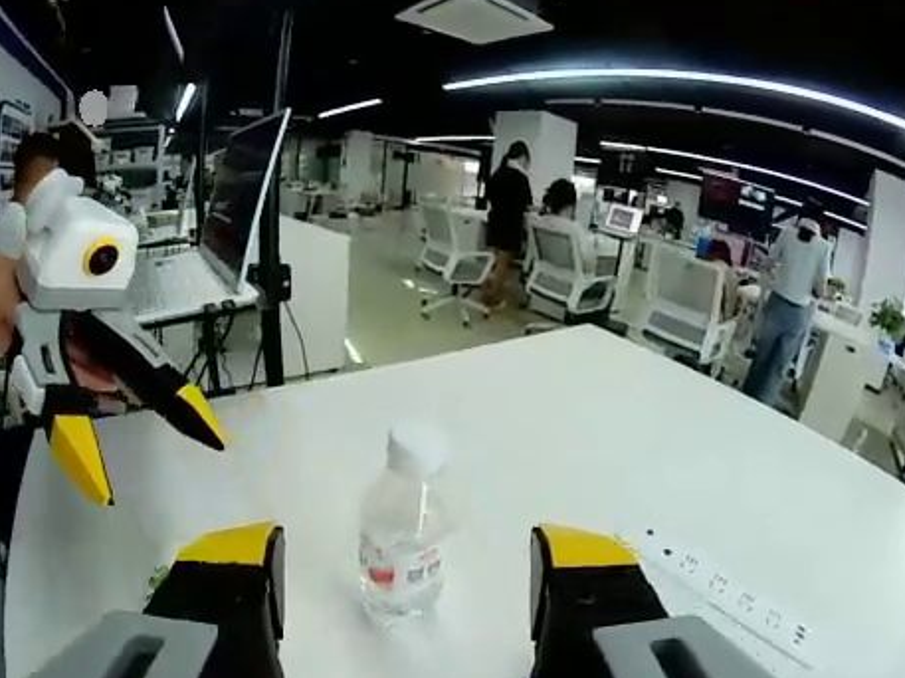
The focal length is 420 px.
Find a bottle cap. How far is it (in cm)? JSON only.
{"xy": [418, 445], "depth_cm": 21.1}
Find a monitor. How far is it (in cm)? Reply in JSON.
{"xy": [246, 171], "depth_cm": 55.1}
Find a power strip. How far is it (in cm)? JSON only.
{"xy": [674, 558], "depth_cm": 31.6}
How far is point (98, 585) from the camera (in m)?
0.24
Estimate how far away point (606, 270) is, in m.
3.19
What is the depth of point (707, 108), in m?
3.58
